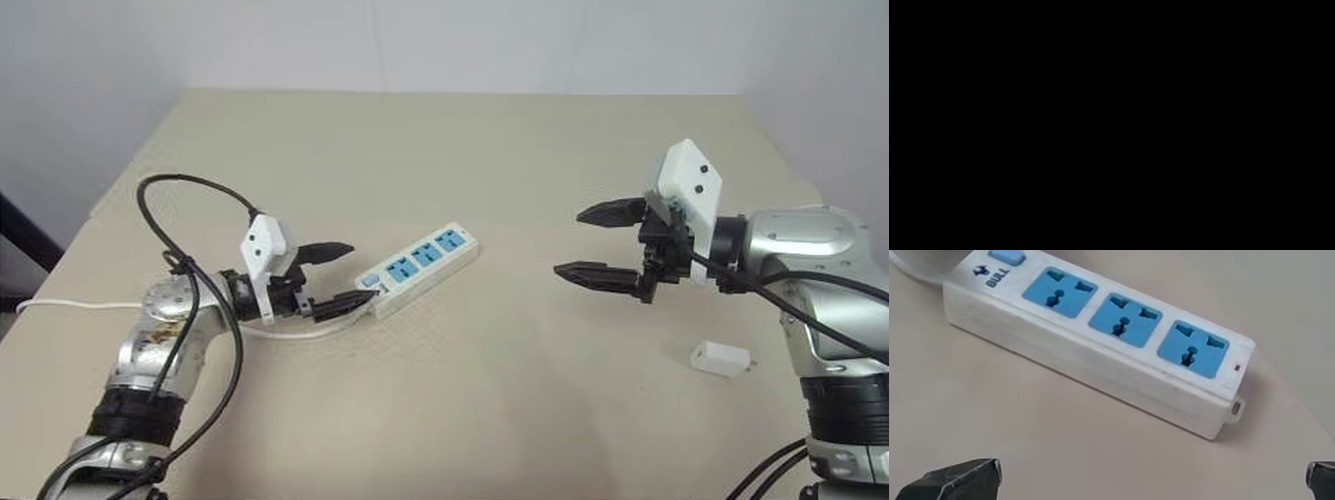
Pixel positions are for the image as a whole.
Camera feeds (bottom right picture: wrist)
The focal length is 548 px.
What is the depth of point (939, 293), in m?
0.350
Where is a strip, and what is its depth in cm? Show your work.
Position in the image: (1099, 330)
Edge pixels: (956, 267), (1240, 393)
Size in pixels = sqrt((1240 - 956)^2 + (393 - 267)^2) = 311 px
Actual size ≈ 18.0 cm
Distance from the camera = focal length * actual size / size in pixels = 548 * 18.0 / 311 = 31.7 cm
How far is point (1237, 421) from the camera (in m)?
0.327
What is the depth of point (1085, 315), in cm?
31.7
